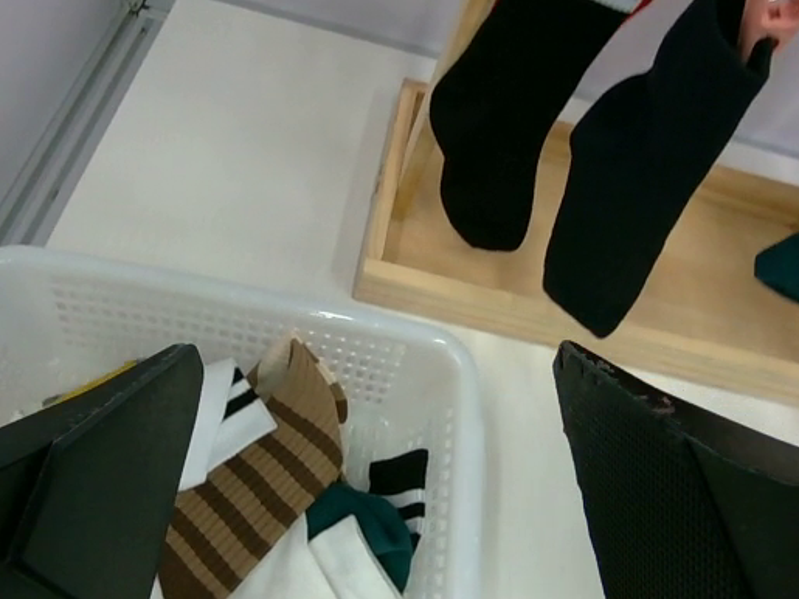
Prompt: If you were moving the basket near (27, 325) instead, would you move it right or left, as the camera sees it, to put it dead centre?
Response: right

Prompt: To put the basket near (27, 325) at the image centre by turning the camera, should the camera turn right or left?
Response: left

